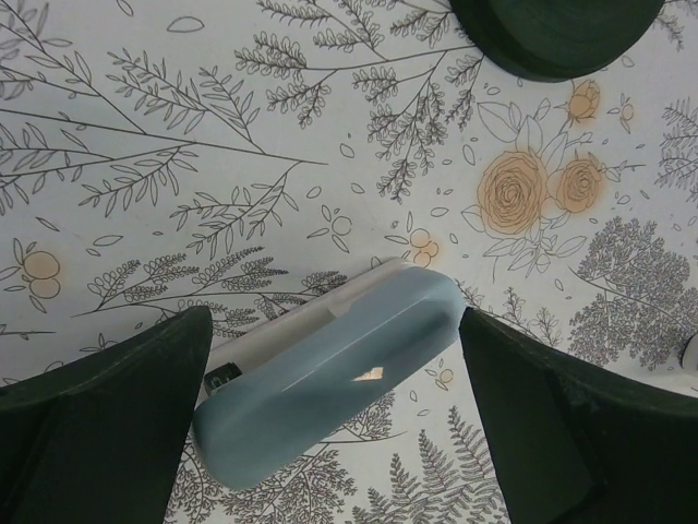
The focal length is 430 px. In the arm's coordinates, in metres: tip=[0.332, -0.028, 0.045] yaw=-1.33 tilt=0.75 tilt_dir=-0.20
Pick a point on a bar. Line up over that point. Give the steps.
Bar: at (327, 377)
Where the gripper would land: (336, 317)
Error right in the image ≈ -0.009 m
Error up in the image ≈ -0.014 m
Image right, in the arm's axes = (cos(yaw), sin(yaw)) = (cos(-1.33), sin(-1.33)) = (0.238, -0.971)
Image up, in the arm's axes = (-sin(yaw), cos(yaw)) = (0.971, 0.238)
Move = error right × image right + error up × image up = -0.009 × (0.238, -0.971) + (-0.014) × (0.971, 0.238) = (-0.016, 0.005) m
Goal = tip + move = (0.332, -0.028) + (-0.016, 0.005) = (0.316, -0.023) m
Length of the move = √((-0.016)² + 0.005²) = 0.017 m
Lined up before the move (within 0.02 m)? 0.017 < 0.02, so yes
